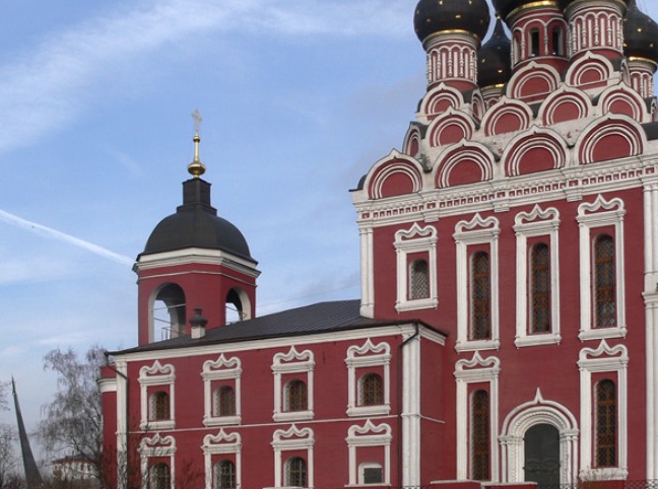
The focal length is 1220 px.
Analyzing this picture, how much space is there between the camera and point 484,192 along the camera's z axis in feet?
105

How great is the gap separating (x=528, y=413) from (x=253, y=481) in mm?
7687

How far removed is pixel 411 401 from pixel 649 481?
611cm

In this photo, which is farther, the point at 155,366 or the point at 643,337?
the point at 155,366

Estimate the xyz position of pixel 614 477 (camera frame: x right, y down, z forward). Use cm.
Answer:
(671, 547, 2862)

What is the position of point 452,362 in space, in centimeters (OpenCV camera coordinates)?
(321, 308, 3179)

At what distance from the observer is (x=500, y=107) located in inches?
1312

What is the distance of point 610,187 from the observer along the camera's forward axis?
30.3 m

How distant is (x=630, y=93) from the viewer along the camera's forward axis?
31448 mm

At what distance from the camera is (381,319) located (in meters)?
32.9

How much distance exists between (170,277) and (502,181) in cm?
1408

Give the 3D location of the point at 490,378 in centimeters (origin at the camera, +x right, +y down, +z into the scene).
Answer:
(412, 342, 3106)

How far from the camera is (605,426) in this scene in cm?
2949

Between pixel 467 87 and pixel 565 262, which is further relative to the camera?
pixel 467 87

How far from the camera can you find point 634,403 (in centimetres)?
2902

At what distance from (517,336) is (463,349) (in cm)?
153

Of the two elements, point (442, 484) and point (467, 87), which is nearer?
point (442, 484)

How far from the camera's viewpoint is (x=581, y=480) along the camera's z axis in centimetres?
2804

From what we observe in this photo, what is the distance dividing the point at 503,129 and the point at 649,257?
607 centimetres

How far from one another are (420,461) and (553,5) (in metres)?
14.2

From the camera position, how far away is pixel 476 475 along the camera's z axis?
31.1 meters
